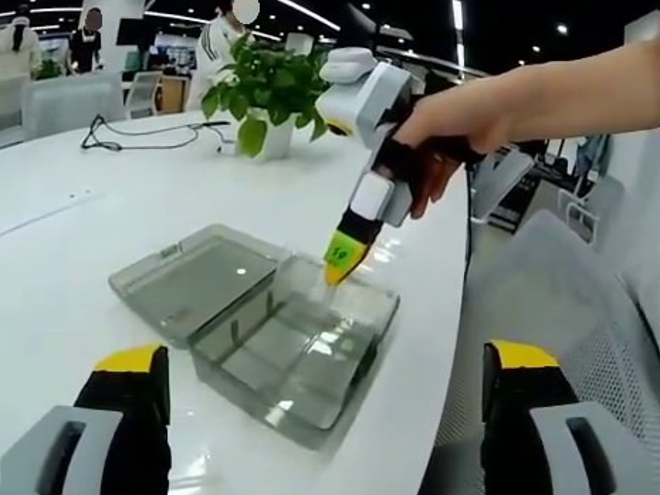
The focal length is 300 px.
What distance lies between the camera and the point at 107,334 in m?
0.205

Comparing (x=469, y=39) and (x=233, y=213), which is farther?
(x=469, y=39)

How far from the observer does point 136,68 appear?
2.446 m

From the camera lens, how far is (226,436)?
0.561 ft

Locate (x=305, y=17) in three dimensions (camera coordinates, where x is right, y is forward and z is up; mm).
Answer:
(-416, 4199, 4105)

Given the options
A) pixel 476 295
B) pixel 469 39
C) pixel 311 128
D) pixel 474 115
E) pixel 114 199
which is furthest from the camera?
pixel 469 39

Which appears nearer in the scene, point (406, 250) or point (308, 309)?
point (308, 309)

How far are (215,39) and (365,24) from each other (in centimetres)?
102.6

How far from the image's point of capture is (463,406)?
22.6cm

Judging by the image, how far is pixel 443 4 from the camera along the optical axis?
10.323 ft

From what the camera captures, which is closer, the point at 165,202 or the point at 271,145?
the point at 165,202

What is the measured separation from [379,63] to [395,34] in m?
5.668

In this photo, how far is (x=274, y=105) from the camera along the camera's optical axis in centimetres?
60.6

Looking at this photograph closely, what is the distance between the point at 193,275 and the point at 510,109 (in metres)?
0.314

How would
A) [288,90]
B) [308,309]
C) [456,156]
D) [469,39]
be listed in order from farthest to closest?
[469,39] > [288,90] > [308,309] > [456,156]

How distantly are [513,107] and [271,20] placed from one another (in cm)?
581.9

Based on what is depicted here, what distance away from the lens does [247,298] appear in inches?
9.73

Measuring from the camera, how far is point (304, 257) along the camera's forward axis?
0.305 meters

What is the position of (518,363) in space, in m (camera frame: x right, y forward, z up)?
(0.065, 0.083, -0.042)

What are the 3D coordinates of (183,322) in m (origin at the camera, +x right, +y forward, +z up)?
(-0.117, 0.216, -0.063)

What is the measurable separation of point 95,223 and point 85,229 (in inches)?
0.79

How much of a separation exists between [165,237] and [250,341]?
19.6 centimetres

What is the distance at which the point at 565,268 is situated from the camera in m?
0.241
